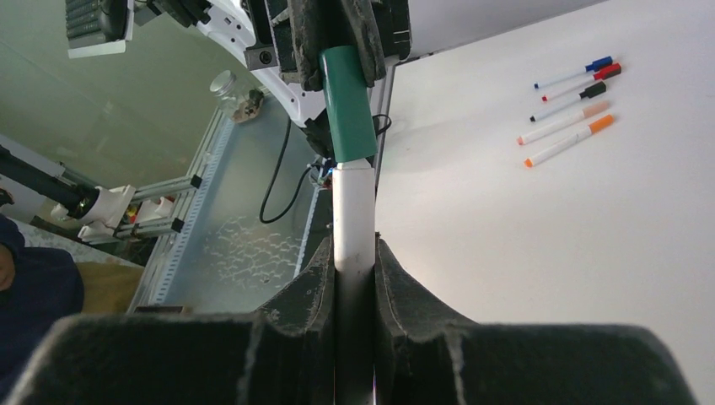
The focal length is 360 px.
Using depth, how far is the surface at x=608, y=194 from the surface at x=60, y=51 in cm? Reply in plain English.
The surface at x=60, y=51 lies at a distance from the surface at x=608, y=194 of about 178.9 cm.
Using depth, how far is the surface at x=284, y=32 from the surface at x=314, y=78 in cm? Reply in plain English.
The surface at x=314, y=78 lies at a distance from the surface at x=284, y=32 of about 6.7 cm.
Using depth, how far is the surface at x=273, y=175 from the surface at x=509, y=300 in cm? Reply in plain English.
The surface at x=509, y=300 lies at a distance from the surface at x=273, y=175 of about 53.3 cm.
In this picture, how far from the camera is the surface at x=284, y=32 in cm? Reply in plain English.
Along the camera's viewing axis, the surface at x=284, y=32 is 15.3 cm out.
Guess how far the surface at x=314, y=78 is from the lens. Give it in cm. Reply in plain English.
The camera is separated from the surface at x=314, y=78 by 10.1 cm.
